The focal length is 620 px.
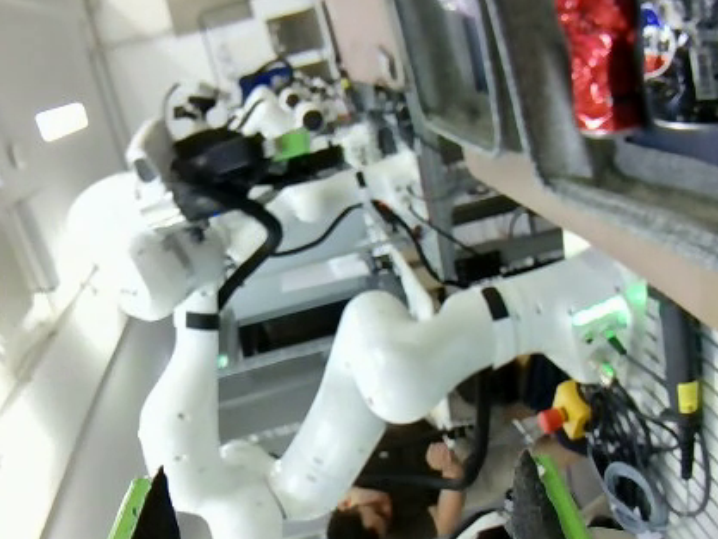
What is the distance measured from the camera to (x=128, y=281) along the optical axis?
2.249ft

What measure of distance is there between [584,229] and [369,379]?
1.081 ft

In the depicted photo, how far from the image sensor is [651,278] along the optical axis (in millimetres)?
503

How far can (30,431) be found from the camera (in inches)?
95.83

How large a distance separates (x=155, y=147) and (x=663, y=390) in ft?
2.26

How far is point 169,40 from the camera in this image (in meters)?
5.07

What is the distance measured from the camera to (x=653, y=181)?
44.7cm

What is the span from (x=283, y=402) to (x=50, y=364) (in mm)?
2279

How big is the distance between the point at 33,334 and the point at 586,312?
262.0cm

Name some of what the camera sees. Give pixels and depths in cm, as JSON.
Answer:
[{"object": "cans", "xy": [684, 38], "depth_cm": 31.7}]

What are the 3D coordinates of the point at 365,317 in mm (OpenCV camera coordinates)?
(9, 63, 828)

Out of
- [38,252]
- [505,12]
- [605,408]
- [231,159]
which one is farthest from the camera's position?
[38,252]

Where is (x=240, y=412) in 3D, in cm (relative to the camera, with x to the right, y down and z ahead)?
(-91.1, 110.0, 472.4)

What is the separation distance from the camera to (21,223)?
9.328 ft

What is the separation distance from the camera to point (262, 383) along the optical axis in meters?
5.04

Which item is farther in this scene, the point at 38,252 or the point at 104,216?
the point at 38,252

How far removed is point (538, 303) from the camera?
32.80 inches

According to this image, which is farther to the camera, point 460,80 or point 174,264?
point 460,80
